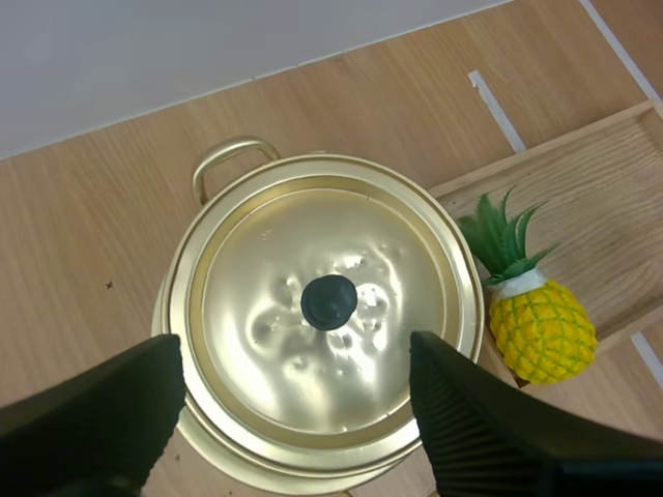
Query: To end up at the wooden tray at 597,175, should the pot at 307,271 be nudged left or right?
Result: right
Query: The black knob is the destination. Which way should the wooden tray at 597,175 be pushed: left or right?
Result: left
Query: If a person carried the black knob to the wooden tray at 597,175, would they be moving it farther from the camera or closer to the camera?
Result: farther
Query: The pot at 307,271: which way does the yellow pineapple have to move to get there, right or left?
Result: left
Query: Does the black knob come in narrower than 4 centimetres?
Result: Yes.
